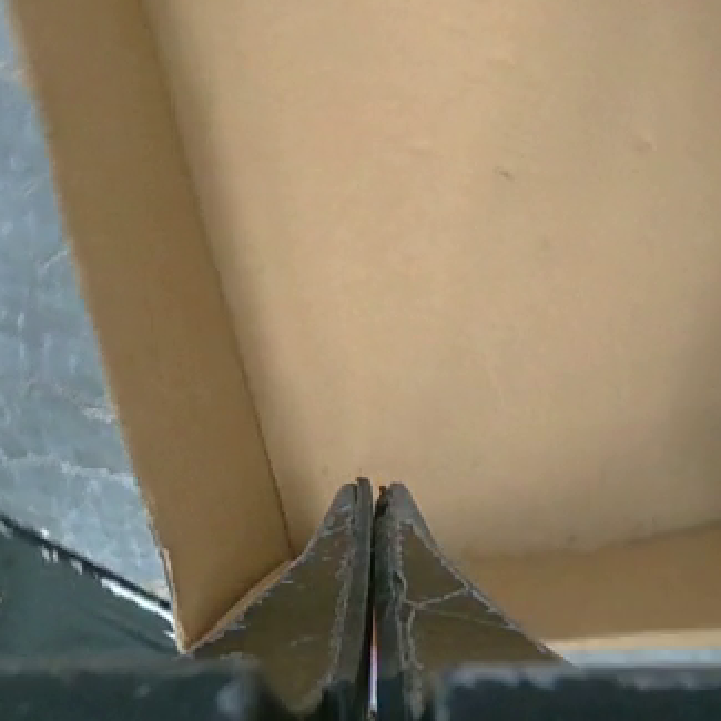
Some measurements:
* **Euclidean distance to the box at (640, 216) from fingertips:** 5 in.
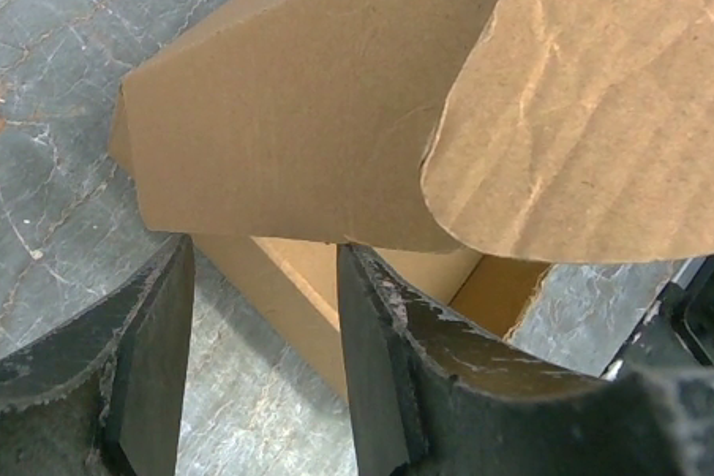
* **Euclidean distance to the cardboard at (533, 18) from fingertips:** 3 in.
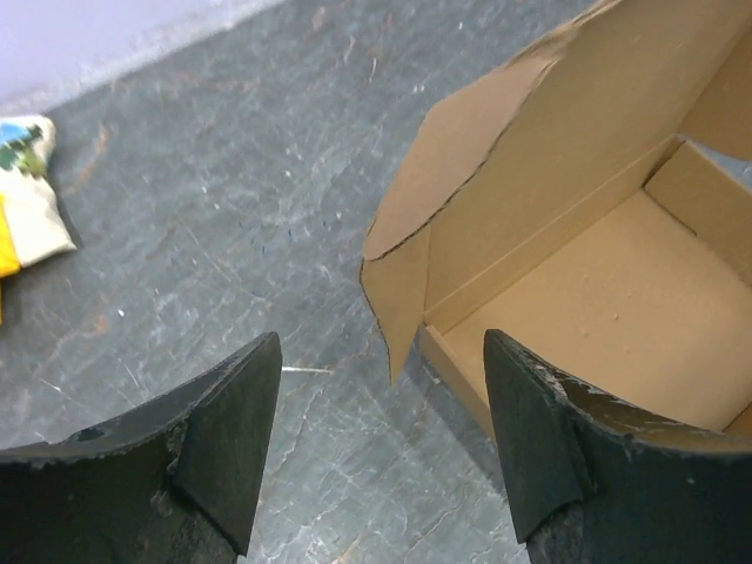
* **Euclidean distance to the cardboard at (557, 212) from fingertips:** 9 in.
